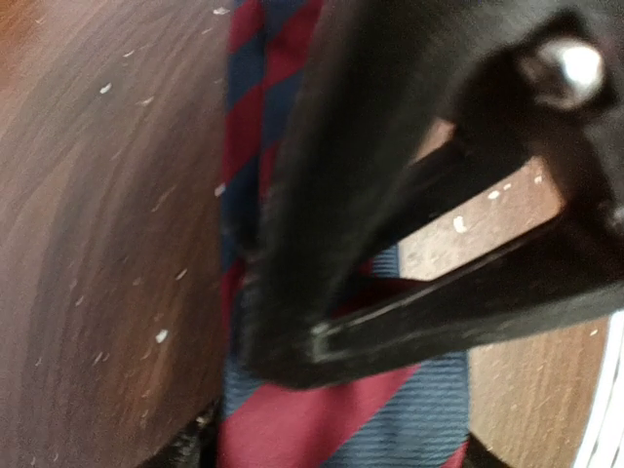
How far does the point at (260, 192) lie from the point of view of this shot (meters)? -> 0.109 meters
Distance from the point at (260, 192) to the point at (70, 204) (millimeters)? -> 78 millimeters
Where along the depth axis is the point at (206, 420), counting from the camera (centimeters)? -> 7.5 centimeters
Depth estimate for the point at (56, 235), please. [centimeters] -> 9.9 centimeters
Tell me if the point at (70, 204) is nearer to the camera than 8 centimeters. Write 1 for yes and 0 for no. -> 0
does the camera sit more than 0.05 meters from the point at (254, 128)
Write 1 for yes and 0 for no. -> 1
